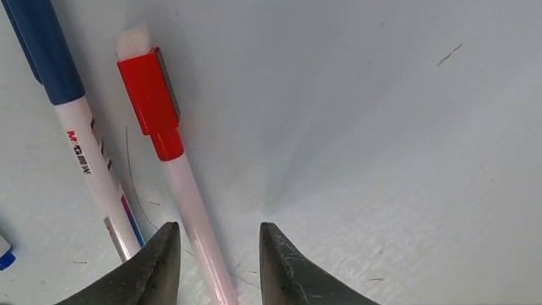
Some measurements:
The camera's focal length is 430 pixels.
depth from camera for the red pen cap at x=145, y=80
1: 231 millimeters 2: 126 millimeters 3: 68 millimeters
2
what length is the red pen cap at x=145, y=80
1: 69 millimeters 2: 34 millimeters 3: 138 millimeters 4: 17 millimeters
2
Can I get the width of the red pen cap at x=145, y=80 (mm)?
12 millimeters
